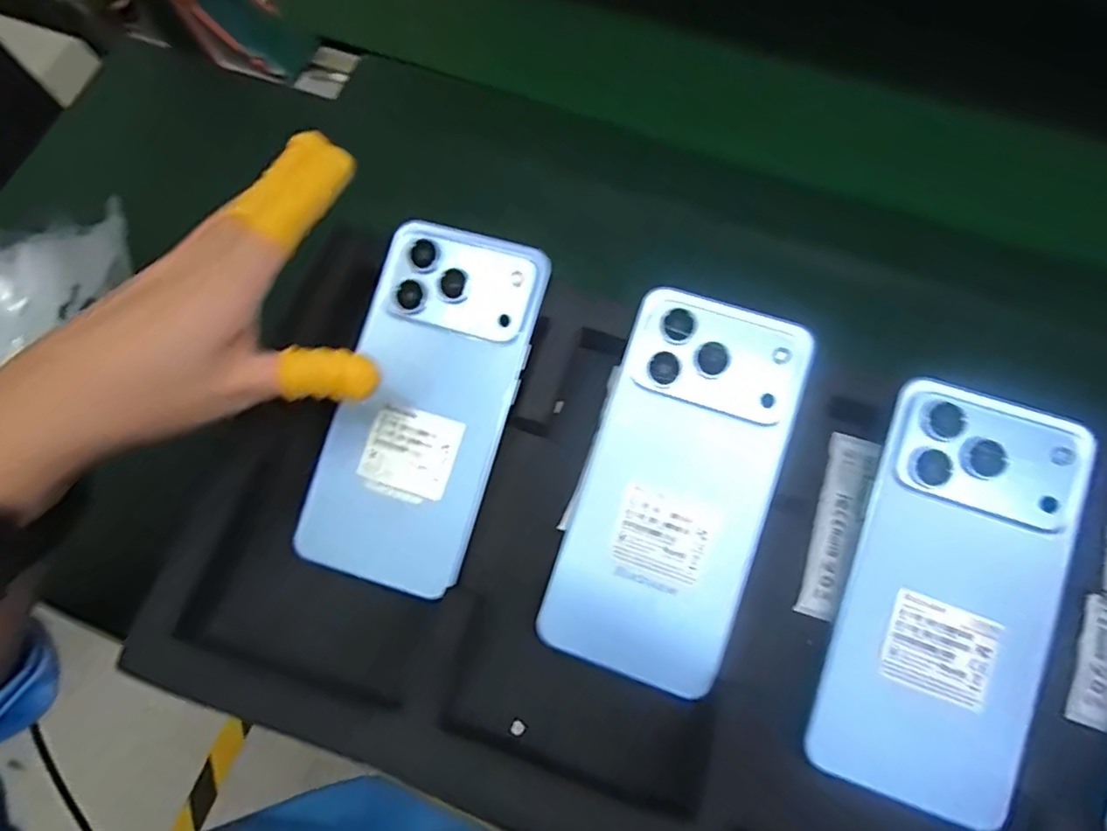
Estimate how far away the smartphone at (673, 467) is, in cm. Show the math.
Edges: (732, 306), (621, 675)
Actual span parallel to the image plane ≈ 16.5 cm
Span in pixels = √((732 − 621)² + (675 − 306)²) = 385 px
Focal length ≈ 580 px
Distance = focal length × actual span / span in pixels = 580 × 16.5 / 385 = 24.9 cm
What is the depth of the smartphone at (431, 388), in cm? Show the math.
Edges: (477, 233), (364, 580)
Actual span parallel to the image plane ≈ 16.6 cm
Span in pixels = √((477 − 364)² + (580 − 233)²) = 365 px
Distance = focal length × actual span / span in pixels = 580 × 16.6 / 365 = 26.4 cm
